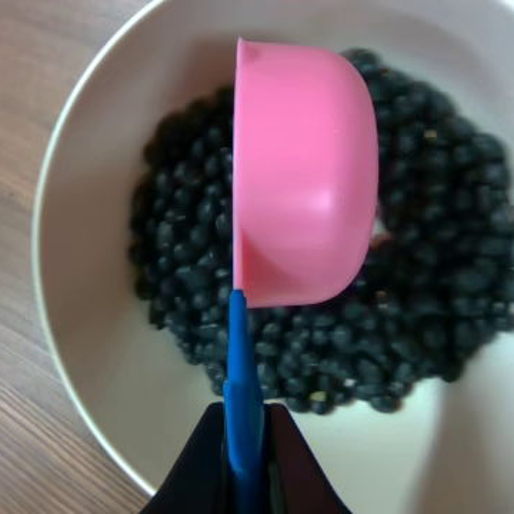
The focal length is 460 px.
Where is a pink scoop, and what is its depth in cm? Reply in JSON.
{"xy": [306, 133], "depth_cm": 11.3}
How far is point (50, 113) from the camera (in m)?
0.273
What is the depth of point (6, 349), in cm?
30.7
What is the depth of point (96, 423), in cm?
15.3
